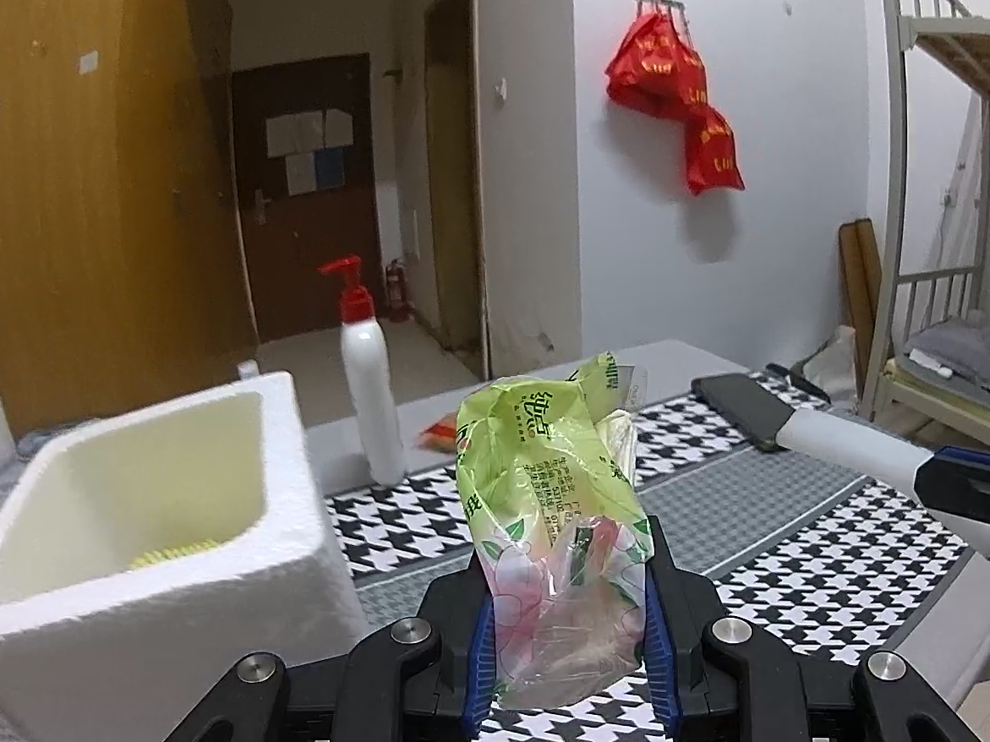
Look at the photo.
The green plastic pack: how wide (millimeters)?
Maybe 36 mm.
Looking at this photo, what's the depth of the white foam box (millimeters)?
About 105 mm.
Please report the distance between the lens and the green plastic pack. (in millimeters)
That's 98 mm.
